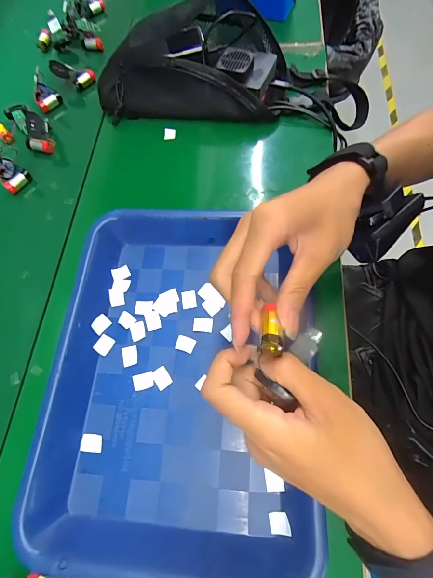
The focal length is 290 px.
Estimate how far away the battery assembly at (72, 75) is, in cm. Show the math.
Endpoints: (49, 69), (95, 81)
Physical size ≈ 7.8 cm
Apparent size = √((95 - 49)² + (81 - 69)²) = 48 px
Distance from the camera = focal length · physical size / apparent size = 290 · 7.8 / 48 = 47.1 cm
